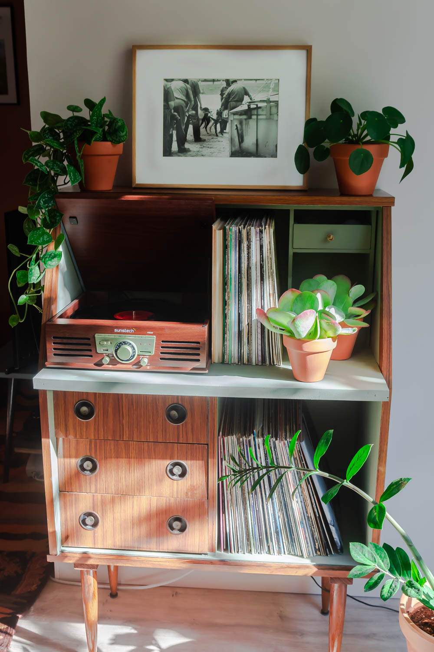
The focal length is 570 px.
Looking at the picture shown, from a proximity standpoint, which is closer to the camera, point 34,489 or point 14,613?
point 14,613

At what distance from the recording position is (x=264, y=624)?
1.71 metres

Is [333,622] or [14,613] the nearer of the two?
[333,622]

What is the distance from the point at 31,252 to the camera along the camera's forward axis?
211 cm

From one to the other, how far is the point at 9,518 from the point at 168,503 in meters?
1.13

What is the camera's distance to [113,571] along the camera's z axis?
5.80 feet

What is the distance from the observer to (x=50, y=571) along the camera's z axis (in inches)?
75.2

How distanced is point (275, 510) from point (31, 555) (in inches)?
40.4

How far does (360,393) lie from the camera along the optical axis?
1.22m

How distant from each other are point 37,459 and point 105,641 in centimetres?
87

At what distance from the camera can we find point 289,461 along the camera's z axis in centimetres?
142

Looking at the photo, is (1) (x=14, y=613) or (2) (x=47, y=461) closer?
(2) (x=47, y=461)

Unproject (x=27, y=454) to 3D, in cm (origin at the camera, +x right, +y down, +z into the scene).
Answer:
(-88, 60, 263)

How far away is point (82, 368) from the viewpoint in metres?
1.32

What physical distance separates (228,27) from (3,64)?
84.2 inches

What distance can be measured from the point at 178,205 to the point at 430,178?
27.9 inches

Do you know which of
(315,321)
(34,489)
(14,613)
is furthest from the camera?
(34,489)

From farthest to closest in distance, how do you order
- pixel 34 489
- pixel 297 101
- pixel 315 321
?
pixel 34 489, pixel 297 101, pixel 315 321

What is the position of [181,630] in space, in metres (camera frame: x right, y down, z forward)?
(-0.11, 0.90, 1.68)

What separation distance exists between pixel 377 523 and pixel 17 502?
1667 millimetres

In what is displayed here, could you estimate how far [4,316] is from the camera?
344 centimetres

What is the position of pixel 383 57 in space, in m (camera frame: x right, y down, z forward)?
(0.43, -0.68, 1.45)

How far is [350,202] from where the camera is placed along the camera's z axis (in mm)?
1252
